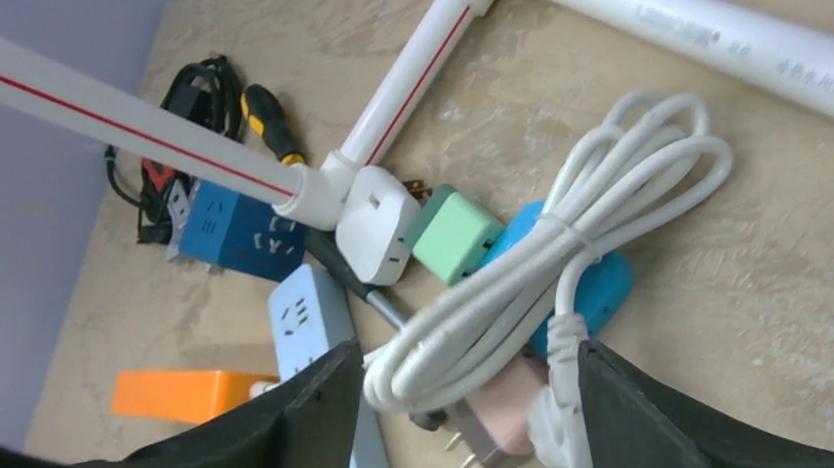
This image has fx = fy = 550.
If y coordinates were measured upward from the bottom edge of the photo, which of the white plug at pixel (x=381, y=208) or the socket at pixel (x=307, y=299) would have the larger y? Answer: the white plug
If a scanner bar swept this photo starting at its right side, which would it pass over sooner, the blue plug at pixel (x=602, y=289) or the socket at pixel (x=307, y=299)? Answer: the blue plug
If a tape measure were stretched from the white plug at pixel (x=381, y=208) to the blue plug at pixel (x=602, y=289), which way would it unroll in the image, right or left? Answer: right
